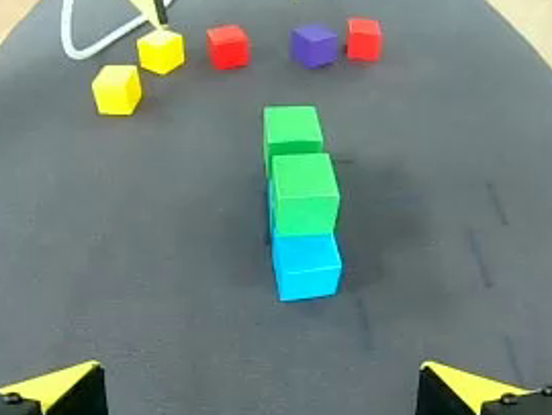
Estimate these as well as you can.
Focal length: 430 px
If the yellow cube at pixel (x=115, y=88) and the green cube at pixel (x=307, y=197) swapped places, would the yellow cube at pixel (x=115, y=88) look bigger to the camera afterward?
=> yes
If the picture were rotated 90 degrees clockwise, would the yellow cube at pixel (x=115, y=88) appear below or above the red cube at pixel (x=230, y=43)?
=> above
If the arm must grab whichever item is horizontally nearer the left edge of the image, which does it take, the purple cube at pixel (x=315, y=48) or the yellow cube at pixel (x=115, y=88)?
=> the yellow cube
